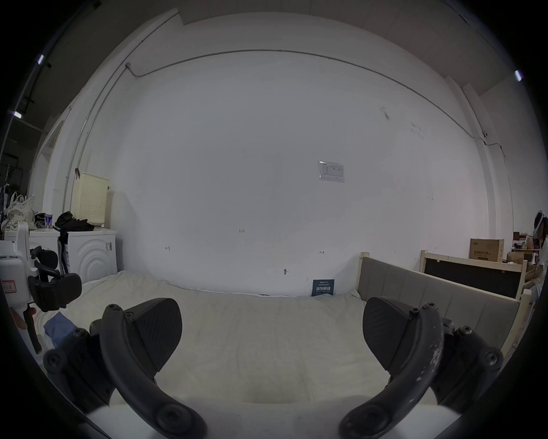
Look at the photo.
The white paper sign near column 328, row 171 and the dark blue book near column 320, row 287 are 90.2 centimetres apart.
